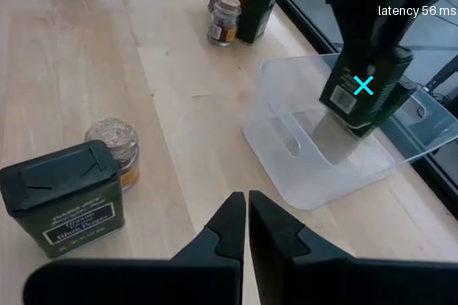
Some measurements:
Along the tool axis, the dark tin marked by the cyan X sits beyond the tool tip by 18.6 cm.
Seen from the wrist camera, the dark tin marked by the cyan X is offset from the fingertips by 13.5 cm to the right.
